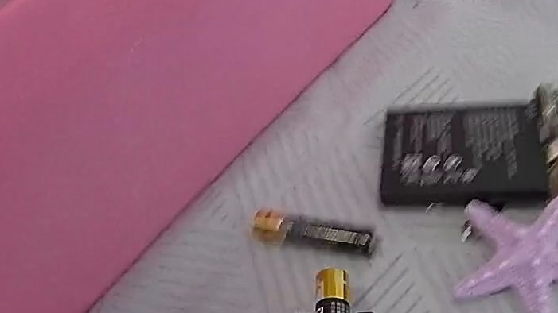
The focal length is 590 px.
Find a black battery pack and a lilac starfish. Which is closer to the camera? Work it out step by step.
Black battery pack: at (445, 153), depth ≈ 22.1 cm
Lilac starfish: at (528, 261), depth ≈ 18.9 cm
Comparison: 18.9 < 22.1
Closer to the camera: lilac starfish
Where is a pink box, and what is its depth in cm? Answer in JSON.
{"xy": [91, 32], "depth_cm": 15.8}
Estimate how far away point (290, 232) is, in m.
0.209
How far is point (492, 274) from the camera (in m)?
0.187
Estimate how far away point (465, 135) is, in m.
0.227
